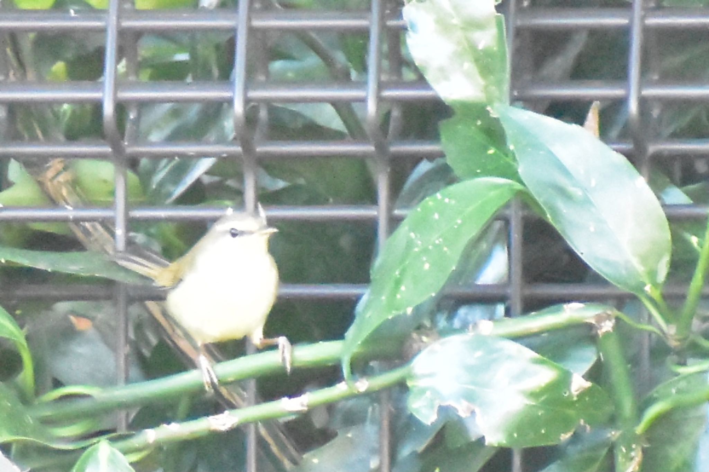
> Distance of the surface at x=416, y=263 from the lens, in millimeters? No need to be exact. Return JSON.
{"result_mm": 506}
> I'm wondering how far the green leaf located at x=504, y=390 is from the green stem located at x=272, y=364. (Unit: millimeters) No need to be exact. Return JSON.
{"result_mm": 90}
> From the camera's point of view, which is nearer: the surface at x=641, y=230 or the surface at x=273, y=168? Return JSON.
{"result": "surface at x=641, y=230"}
